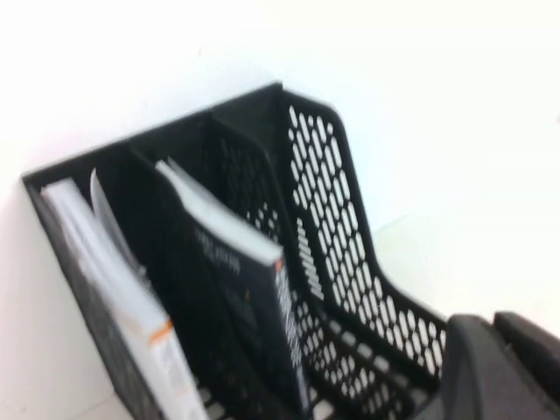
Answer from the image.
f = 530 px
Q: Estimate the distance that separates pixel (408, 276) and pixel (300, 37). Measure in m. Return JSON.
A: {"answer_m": 0.333}
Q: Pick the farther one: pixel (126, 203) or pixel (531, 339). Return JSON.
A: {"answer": "pixel (126, 203)"}
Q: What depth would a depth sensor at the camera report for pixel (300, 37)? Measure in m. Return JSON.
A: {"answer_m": 0.525}
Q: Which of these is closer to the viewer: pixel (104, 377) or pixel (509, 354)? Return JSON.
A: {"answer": "pixel (509, 354)"}
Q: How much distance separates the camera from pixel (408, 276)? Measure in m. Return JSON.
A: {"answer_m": 0.681}
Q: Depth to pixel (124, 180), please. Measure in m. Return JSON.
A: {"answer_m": 0.446}
